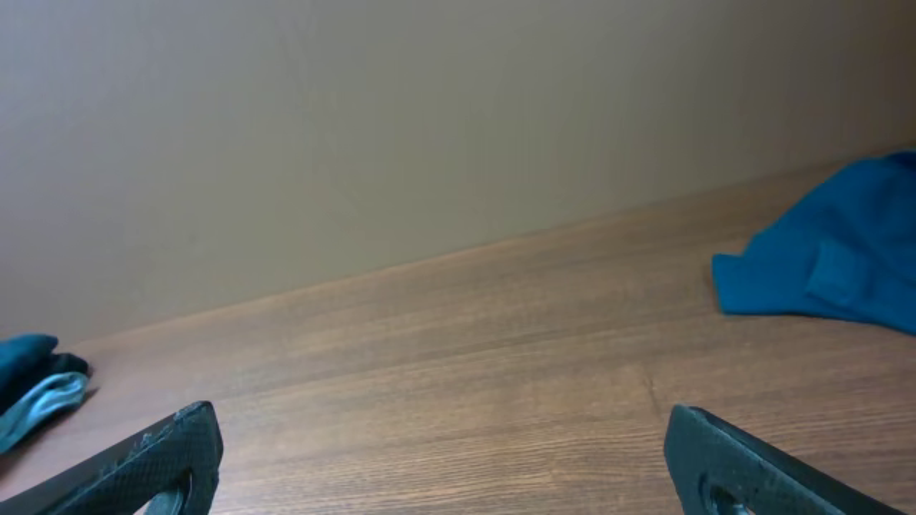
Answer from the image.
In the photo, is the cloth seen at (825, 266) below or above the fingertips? The cloth seen at (825, 266) appears above the fingertips in the photo.
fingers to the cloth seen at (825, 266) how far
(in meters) About 0.402 m straight-line.
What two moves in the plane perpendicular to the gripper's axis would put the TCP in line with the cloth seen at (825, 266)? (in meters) Move 0.294 m right and 0.089 m down.
